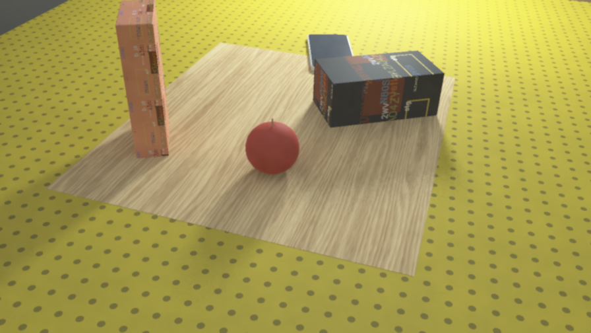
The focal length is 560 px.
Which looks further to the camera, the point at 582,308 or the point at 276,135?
the point at 276,135

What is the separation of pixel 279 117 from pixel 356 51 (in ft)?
0.948

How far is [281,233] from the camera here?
1.960 ft

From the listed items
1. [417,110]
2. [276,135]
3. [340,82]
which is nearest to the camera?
[276,135]

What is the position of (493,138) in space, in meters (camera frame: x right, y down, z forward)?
(0.273, -0.039, 0.775)

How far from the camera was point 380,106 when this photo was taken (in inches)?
31.09

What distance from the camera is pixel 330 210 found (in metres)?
0.632

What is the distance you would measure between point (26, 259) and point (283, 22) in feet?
2.430

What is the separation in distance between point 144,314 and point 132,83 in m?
0.281

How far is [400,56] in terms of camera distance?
83.3 centimetres

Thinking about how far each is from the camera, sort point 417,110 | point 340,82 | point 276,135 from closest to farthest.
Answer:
point 276,135
point 340,82
point 417,110

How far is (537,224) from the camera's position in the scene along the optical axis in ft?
2.035

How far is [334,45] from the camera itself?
1023 mm

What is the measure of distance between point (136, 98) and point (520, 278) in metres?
0.466

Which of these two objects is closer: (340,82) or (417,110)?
(340,82)

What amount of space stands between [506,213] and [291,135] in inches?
10.30

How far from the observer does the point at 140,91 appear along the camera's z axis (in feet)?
2.172

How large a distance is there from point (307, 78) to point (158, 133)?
12.28 inches

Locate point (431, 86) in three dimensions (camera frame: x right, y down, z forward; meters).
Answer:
(0.192, -0.113, 0.794)

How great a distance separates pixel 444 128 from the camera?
79.5 cm

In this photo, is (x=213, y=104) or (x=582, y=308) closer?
(x=582, y=308)

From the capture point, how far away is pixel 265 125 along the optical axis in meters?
0.669

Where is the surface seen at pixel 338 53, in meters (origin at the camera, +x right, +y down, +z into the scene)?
(0.075, -0.199, 0.990)
